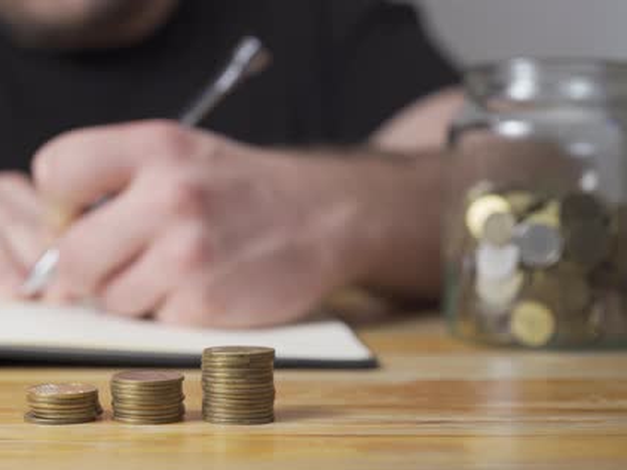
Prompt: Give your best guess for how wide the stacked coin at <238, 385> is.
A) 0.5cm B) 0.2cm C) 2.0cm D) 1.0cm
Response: C

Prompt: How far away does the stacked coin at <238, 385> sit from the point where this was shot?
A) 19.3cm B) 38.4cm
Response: B

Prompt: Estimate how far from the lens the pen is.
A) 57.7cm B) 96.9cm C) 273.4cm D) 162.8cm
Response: A

